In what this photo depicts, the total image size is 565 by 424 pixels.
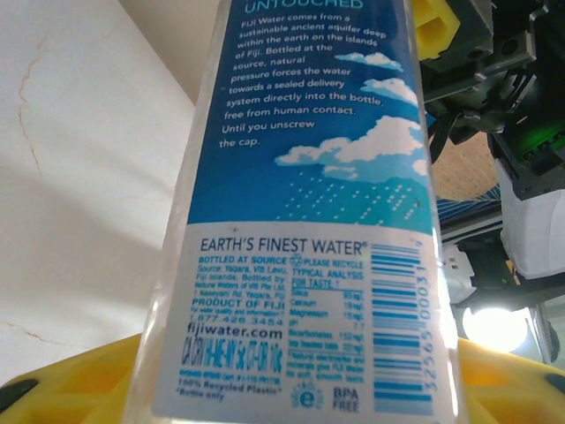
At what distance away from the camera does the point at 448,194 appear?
655 mm

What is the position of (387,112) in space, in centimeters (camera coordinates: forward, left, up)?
(6.7, -2.0, 1.9)

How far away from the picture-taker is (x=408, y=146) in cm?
6.6

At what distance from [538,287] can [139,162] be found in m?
0.498

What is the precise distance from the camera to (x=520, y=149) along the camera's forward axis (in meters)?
0.232

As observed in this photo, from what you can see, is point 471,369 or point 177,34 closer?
point 471,369

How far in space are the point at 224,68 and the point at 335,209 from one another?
39mm

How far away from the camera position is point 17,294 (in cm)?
27.0

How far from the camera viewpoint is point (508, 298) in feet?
1.337

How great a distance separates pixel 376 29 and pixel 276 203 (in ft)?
0.144

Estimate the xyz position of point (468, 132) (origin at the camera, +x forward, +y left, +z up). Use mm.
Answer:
(221, -119, 50)

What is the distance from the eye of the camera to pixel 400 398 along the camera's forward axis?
0.167 ft

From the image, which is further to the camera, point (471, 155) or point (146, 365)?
point (471, 155)

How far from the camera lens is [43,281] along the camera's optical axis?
28.9 centimetres

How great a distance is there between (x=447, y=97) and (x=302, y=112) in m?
0.145

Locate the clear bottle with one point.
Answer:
(309, 221)

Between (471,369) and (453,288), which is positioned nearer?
(471,369)

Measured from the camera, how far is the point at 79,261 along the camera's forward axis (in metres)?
0.323
